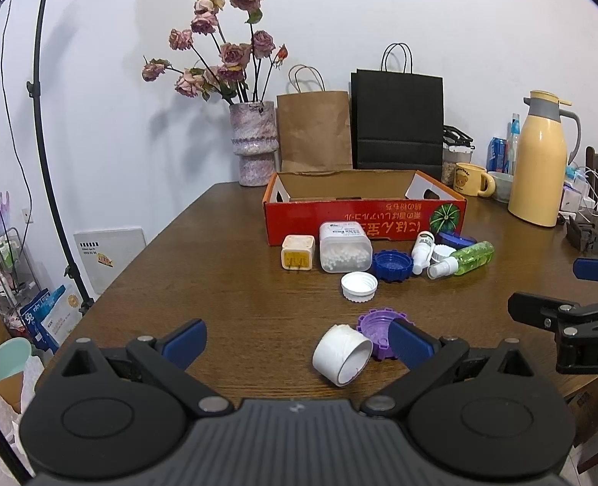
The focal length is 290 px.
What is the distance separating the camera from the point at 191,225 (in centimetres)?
55.4

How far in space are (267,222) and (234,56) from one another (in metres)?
0.442

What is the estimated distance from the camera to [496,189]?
63.8 centimetres

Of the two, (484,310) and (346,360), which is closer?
(346,360)

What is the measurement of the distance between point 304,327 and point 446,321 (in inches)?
6.05

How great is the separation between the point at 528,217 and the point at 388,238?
401mm

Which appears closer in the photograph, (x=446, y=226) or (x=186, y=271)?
(x=186, y=271)

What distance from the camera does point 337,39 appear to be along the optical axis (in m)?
0.702

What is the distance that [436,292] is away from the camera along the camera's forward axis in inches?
12.42

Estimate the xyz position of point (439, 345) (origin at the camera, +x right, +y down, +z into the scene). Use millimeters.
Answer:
(53, 38, 93)

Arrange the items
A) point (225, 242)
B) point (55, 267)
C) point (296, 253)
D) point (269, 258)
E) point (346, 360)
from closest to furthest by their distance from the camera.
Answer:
point (346, 360) < point (296, 253) < point (269, 258) < point (225, 242) < point (55, 267)

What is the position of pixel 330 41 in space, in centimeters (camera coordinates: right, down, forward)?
(9.7, -61.2, 70.6)

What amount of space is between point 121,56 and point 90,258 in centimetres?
88.9

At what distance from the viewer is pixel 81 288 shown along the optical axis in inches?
28.08

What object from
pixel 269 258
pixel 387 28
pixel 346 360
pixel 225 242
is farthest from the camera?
pixel 387 28

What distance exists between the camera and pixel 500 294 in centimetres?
29.8

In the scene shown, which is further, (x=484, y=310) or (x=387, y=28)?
(x=387, y=28)

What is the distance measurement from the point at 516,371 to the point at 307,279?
11.68 inches

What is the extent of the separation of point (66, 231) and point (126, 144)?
1.917 ft

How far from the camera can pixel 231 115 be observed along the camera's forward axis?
72.7 centimetres

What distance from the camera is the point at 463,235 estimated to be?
461 mm

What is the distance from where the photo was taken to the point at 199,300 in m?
0.326

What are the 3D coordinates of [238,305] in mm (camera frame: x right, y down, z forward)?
(-70, 72, 317)
